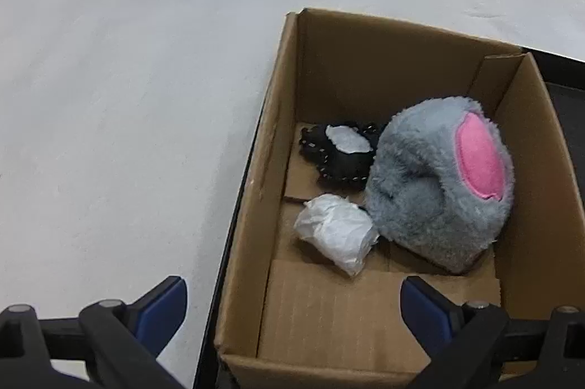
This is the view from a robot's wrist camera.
> Would moving the gripper rightward in the image take it from the grey plush toward the white wad?
(a) yes
(b) no
(b) no
> Suppose the picture is drawn on a screen starting at its bottom row. Which shows up first, the black toy or the white wad?
(a) the white wad
(b) the black toy
(a) the white wad
> From the camera's perspective, is 'to the left of the grey plush' a wrong description of where the black toy is?
(a) yes
(b) no
(b) no
> Which half, top or bottom, does the box at (412, 63) occupy after the frame is given a three-quarter turn clockwise?
(a) bottom
(b) top
(b) top
> If the photo were flipped upside down, which of the white wad or the black toy would end up nearer the top edge?
(a) the black toy
(b) the white wad
(b) the white wad
